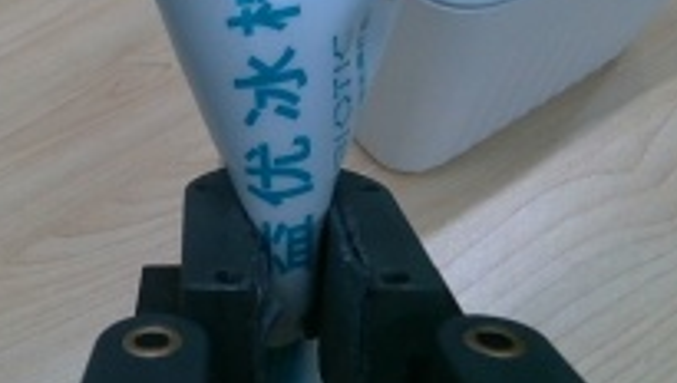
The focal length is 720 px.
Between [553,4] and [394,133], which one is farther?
[394,133]

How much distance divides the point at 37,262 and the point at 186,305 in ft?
0.770

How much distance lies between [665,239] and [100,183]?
0.235 metres

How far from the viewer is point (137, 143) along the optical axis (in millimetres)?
314

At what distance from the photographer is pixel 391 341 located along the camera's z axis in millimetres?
79

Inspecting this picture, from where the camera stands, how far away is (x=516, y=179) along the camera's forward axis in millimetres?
323

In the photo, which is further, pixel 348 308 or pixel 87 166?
pixel 87 166

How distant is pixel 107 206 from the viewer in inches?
11.77

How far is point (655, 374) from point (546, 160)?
0.095 m

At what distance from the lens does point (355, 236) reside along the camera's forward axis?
3.47 inches

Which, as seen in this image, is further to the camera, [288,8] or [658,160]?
[658,160]

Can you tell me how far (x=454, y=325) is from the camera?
0.077 meters

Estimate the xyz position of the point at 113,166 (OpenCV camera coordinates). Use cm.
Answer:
(-10.0, -1.1, 30.7)

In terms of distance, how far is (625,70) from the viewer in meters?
0.354

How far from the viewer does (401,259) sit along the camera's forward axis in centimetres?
8.4

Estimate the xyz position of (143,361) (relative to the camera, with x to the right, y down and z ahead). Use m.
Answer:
(-0.019, 0.016, 0.067)

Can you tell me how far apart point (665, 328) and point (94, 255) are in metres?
0.225

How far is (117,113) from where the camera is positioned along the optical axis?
32.0 centimetres

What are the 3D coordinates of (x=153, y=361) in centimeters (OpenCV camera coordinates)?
(-1.8, 1.6, 6.7)

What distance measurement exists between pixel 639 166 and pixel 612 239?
38mm

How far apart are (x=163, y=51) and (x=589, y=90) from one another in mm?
197

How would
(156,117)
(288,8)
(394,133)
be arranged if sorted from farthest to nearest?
(156,117) → (394,133) → (288,8)

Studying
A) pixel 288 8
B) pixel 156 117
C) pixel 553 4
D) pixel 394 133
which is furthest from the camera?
pixel 156 117
